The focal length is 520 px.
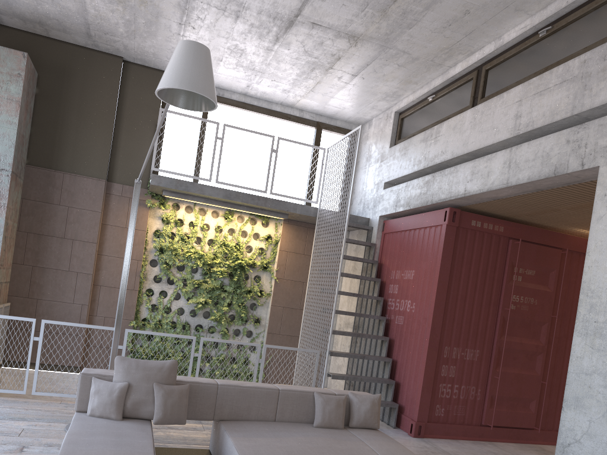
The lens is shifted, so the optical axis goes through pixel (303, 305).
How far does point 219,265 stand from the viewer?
9.17 m

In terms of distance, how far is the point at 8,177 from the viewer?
7.19 metres

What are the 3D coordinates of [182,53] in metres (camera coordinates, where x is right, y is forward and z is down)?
(-0.84, 3.62, -1.76)

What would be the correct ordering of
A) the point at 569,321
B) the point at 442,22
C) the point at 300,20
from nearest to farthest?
the point at 442,22, the point at 300,20, the point at 569,321

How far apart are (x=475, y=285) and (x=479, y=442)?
85.3 inches

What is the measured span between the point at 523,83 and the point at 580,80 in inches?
33.4

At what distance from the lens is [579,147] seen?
4780 millimetres

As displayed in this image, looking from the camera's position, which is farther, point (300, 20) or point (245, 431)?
point (300, 20)

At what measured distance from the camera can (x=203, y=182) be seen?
29.8 ft

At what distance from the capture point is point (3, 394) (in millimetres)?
8070

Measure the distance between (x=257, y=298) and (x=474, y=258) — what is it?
12.7 feet

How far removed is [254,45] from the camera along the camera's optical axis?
726 cm

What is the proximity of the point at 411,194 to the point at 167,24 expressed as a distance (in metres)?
4.11

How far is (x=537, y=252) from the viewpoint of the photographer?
735cm

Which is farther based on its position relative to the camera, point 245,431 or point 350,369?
point 350,369

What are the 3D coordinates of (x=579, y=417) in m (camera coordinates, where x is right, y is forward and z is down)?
(2.33, 4.39, 0.94)

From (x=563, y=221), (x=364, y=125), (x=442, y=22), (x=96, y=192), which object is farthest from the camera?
(x=364, y=125)

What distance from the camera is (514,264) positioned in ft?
23.8

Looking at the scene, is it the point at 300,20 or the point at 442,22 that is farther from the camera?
the point at 300,20

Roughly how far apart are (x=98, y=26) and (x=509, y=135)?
5.83m

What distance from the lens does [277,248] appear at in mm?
9492

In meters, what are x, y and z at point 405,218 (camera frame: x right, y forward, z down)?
(1.57, 7.96, -1.34)

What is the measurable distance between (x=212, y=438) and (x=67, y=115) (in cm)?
587
